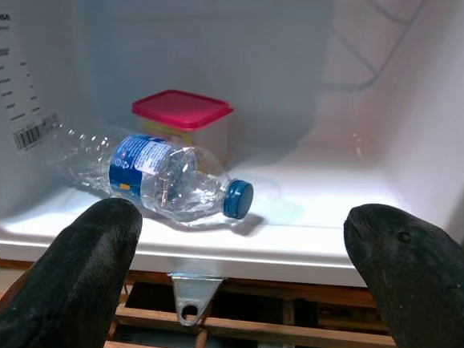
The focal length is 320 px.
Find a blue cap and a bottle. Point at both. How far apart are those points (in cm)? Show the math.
Blue cap: at (240, 192), depth ~ 23.3 cm
Bottle: at (180, 182), depth ~ 25.1 cm
Gap across the image ~ 4.6 cm
Depth gap = 25.1 - 23.3 = 1.8 cm
Total distance = sqrt(gap across the image**2 + depth gap**2) = sqrt(4.6**2 + 1.8**2) = 4.9 cm
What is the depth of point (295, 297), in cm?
24.9
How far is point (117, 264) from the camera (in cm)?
8.0
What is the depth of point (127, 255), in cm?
8.9
